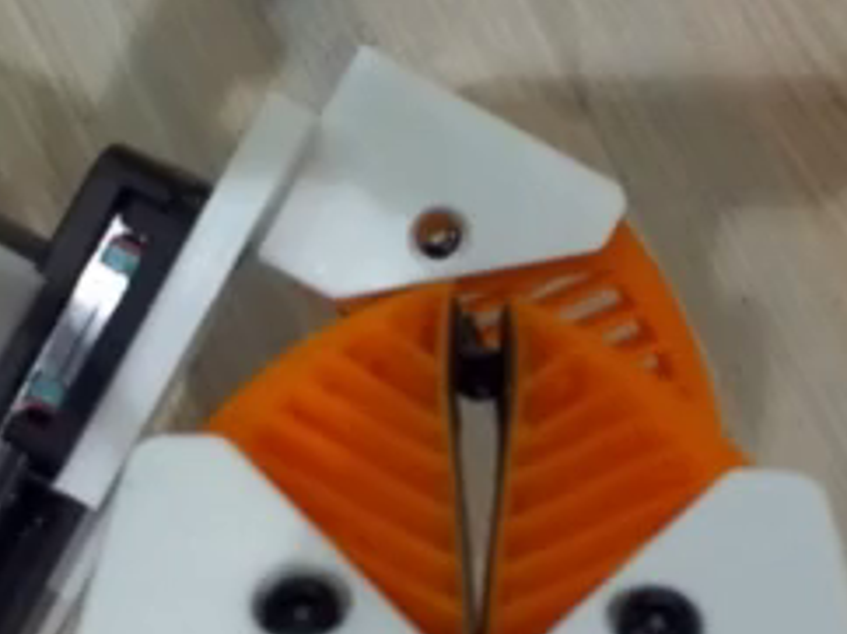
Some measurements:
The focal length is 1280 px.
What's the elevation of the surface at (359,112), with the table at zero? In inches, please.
approx. 6.6 inches

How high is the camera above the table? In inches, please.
approx. 14.6 inches

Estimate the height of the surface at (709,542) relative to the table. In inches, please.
approx. 10.8 inches

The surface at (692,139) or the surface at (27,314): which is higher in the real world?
the surface at (27,314)

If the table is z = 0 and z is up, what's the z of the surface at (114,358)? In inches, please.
approx. 7.4 inches

